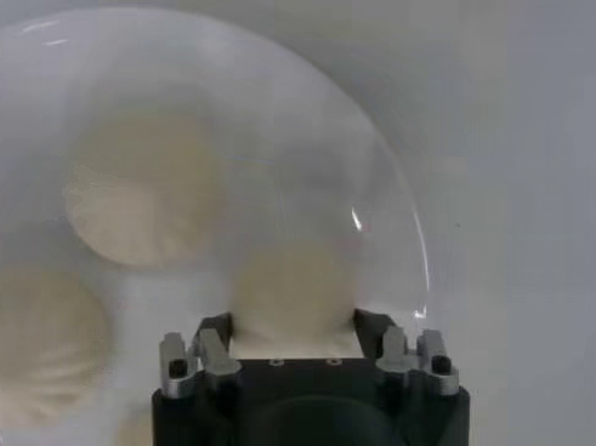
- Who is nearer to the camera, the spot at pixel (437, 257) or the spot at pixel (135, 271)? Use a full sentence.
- Looking at the spot at pixel (437, 257) and the spot at pixel (135, 271), what sits nearer the lens is the spot at pixel (135, 271).
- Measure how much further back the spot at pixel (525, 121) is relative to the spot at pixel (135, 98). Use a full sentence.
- Behind the spot at pixel (135, 98), at a greater camera distance, sits the spot at pixel (525, 121), by 8.3 centimeters.
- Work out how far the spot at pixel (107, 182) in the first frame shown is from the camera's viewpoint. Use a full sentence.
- The spot at pixel (107, 182) in the first frame shown is at a depth of 20.8 centimeters.
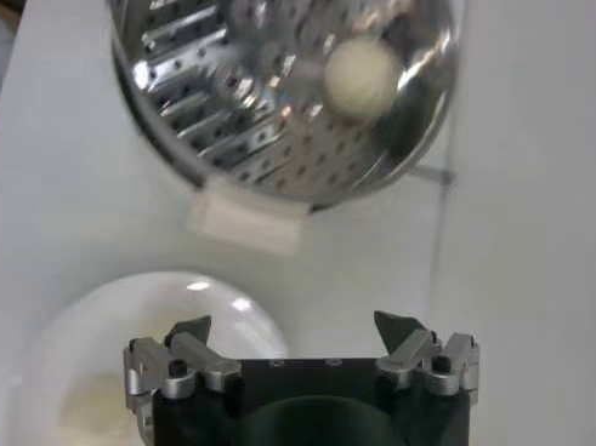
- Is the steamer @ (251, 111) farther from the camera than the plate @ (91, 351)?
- no
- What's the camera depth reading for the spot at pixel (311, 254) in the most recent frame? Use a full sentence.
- The distance between the camera and the spot at pixel (311, 254) in the most recent frame comes out to 53.0 centimeters.
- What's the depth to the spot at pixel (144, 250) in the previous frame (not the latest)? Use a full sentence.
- Looking through the camera, the spot at pixel (144, 250) in the previous frame (not the latest) is about 21.5 centimeters away.
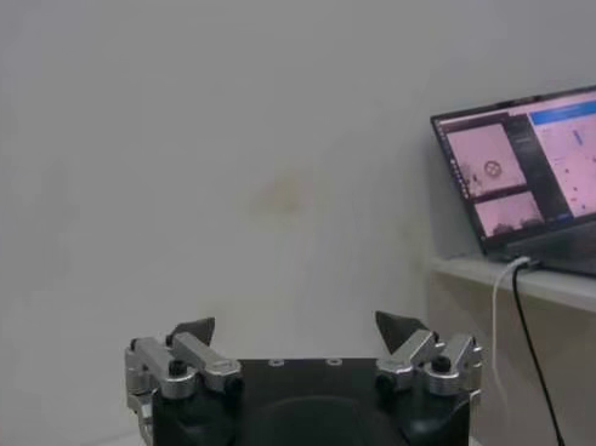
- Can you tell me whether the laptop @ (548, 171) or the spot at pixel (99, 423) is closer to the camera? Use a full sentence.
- Checking the laptop @ (548, 171) against the spot at pixel (99, 423), the one with less depth is the spot at pixel (99, 423).
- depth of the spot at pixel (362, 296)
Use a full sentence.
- In camera coordinates, the spot at pixel (362, 296) has a depth of 71.9 centimeters.
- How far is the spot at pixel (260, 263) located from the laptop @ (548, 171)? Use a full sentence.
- In the real scene, the spot at pixel (260, 263) and the laptop @ (548, 171) are separated by 53.3 centimeters, point to point.
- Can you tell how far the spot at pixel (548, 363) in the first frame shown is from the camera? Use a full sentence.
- The distance from the camera to the spot at pixel (548, 363) in the first frame shown is 30.3 centimeters.
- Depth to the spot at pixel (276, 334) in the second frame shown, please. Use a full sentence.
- The depth of the spot at pixel (276, 334) in the second frame shown is 48.2 centimeters.
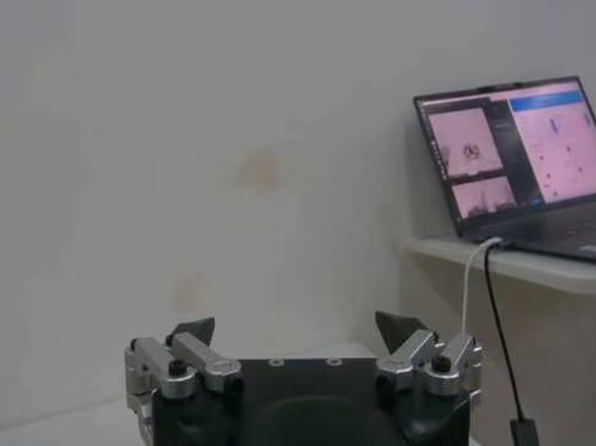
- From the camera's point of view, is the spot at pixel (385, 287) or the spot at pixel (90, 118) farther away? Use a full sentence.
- From the camera's viewpoint, the farther of the spot at pixel (90, 118) and the spot at pixel (385, 287) is the spot at pixel (385, 287).
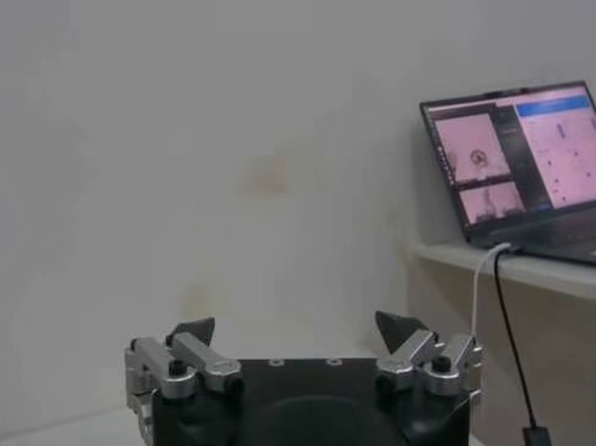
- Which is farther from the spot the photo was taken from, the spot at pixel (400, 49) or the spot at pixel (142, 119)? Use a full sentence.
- Of the spot at pixel (400, 49) and the spot at pixel (142, 119), the camera is farther from the spot at pixel (400, 49).
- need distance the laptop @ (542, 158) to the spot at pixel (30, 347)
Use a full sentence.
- The actual distance between the laptop @ (542, 158) and the spot at pixel (30, 347) is close to 91.5 centimeters.
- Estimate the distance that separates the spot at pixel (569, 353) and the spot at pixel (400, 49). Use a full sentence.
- The spot at pixel (400, 49) lies at a distance from the spot at pixel (569, 353) of about 70.3 centimeters.
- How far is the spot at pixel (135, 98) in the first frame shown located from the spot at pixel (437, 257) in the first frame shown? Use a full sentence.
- Going straight from the spot at pixel (135, 98) in the first frame shown to the spot at pixel (437, 257) in the first frame shown covers 21.0 centimeters.
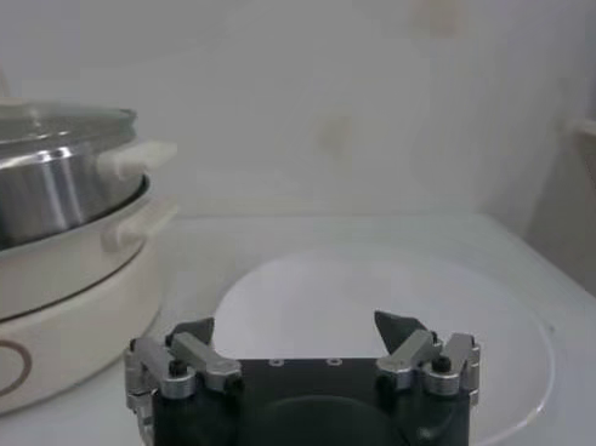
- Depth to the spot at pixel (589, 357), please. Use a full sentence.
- Along the camera's viewing axis, the spot at pixel (589, 357) is 38.1 centimeters out.
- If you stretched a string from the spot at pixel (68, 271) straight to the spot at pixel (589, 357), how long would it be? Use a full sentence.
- The real-world distance between the spot at pixel (68, 271) and the spot at pixel (589, 357) is approximately 47.2 centimeters.
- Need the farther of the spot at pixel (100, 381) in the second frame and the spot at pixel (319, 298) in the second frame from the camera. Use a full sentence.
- In terms of distance to the camera, between the spot at pixel (100, 381) in the second frame and the spot at pixel (319, 298) in the second frame the larger belongs to the spot at pixel (319, 298) in the second frame.
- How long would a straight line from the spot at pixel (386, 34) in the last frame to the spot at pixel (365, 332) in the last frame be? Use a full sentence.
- The distance from the spot at pixel (386, 34) in the last frame to the spot at pixel (365, 332) in the last frame is 46.5 centimeters.
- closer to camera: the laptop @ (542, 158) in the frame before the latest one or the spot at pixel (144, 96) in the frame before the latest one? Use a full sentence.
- Of the laptop @ (542, 158) in the frame before the latest one and the spot at pixel (144, 96) in the frame before the latest one, nearest the camera position is the spot at pixel (144, 96) in the frame before the latest one.
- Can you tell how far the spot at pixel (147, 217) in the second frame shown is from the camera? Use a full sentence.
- Looking through the camera, the spot at pixel (147, 217) in the second frame shown is about 46.5 centimeters away.
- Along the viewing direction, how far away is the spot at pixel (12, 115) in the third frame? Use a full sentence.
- The spot at pixel (12, 115) in the third frame lies at roughly 57.3 centimeters from the camera.
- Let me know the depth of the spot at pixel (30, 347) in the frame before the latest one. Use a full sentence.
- The spot at pixel (30, 347) in the frame before the latest one has a depth from the camera of 57.3 centimeters.
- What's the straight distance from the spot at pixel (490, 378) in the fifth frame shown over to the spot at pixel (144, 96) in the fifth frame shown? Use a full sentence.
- The 3D distance between the spot at pixel (490, 378) in the fifth frame shown and the spot at pixel (144, 96) in the fifth frame shown comes to 81.1 centimeters.
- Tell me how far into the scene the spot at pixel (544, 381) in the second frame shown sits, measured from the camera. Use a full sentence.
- Relative to the camera, the spot at pixel (544, 381) in the second frame shown sits at a depth of 41.1 centimeters.
